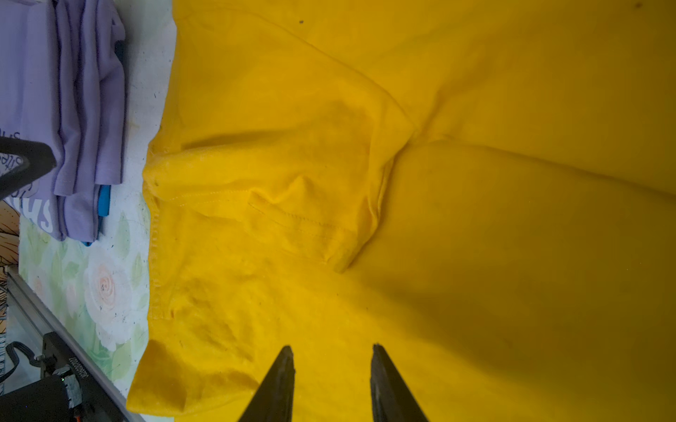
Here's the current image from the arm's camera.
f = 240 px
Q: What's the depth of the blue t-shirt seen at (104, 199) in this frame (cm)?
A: about 25.7cm
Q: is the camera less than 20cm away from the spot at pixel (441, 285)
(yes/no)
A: yes
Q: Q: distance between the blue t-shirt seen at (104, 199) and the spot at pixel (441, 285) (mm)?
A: about 337mm
